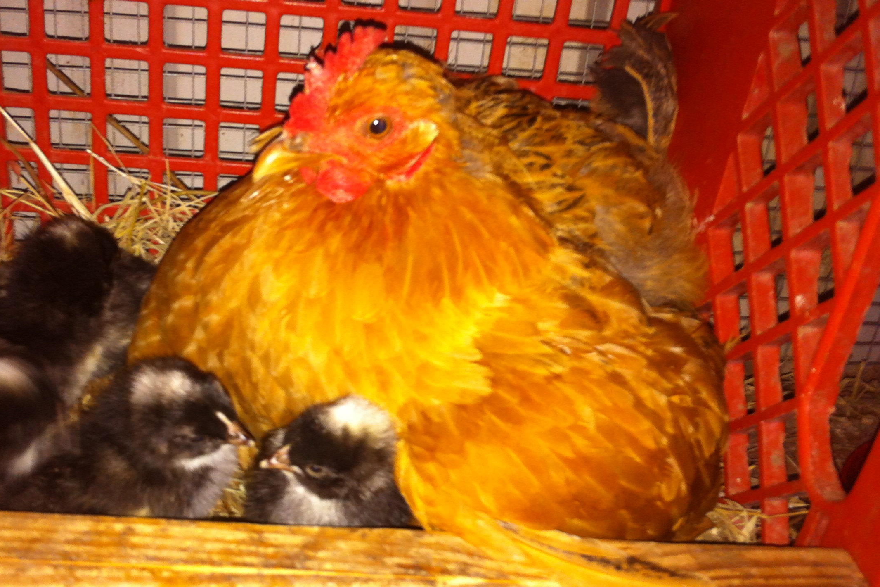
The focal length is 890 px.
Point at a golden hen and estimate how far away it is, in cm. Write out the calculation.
Location: (468, 308)
Opposite edges: (259, 154), (717, 493)
Size in pixels = √((717 − 259)² + (493 − 154)²) = 570 px
Physical size ≈ 25.0 cm
Distance from the camera = focal length × physical size / size in pixels = 890 × 25.0 / 570 = 39.0 cm
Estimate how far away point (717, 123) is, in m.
0.518
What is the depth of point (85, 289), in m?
0.485
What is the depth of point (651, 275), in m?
0.478
